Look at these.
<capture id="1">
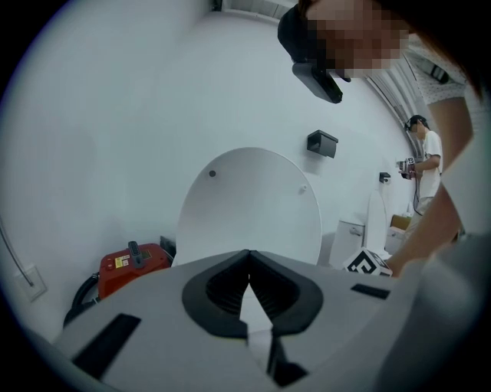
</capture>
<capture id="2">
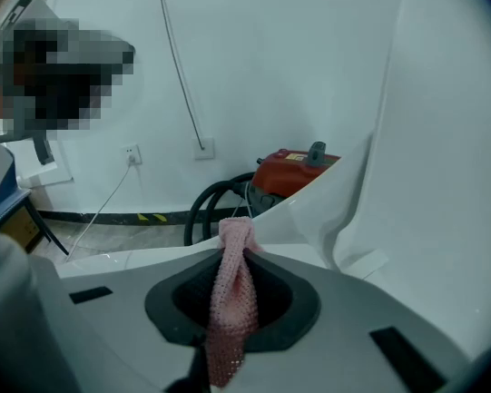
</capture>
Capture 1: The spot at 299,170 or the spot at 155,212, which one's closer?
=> the spot at 299,170
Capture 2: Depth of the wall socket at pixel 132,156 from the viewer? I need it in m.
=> 0.498 meters
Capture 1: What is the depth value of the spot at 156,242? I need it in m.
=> 0.543 meters
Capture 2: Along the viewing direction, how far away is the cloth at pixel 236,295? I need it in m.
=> 0.085 meters
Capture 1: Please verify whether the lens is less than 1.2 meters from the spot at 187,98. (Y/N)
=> Y
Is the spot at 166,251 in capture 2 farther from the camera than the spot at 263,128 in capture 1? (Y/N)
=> N
